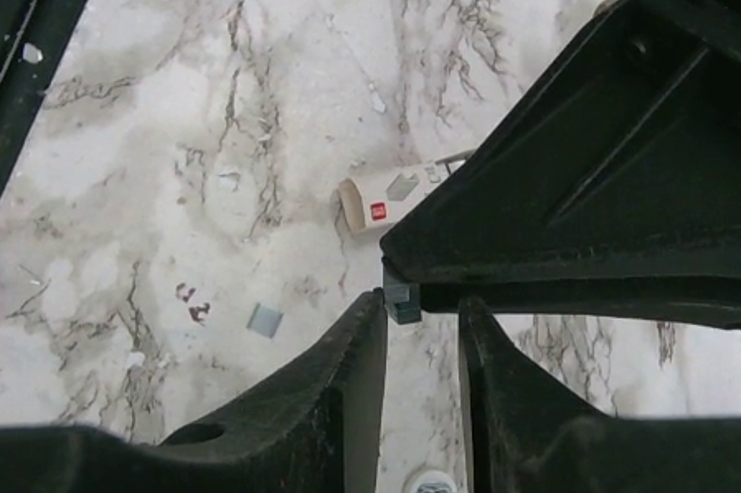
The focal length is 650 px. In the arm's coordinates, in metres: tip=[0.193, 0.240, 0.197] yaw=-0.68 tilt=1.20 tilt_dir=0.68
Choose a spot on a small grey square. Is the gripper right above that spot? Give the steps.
Small grey square: at (266, 320)
Where the gripper would land: (420, 312)
Offset right in the image ≈ 0.005 m (measured parallel to the ground, though from here the point appears left of the landing spot)
Offset up in the image ≈ 0.021 m
Image right, in the arm's axes = (cos(yaw), sin(yaw)) = (cos(-0.68), sin(-0.68)) = (0.778, -0.629)
Image up, in the arm's axes = (-sin(yaw), cos(yaw)) = (0.629, 0.778)
Move = offset right × image right + offset up × image up = 0.005 × (0.778, -0.629) + 0.021 × (0.629, 0.778) = (0.017, 0.013) m
New position = tip + move = (0.193, 0.240) + (0.017, 0.013) = (0.210, 0.253) m
Distance to move = √(0.017² + 0.013²) = 0.021 m
Lined up (within 0.02 m)? 0.021 ≥ 0.02, so no
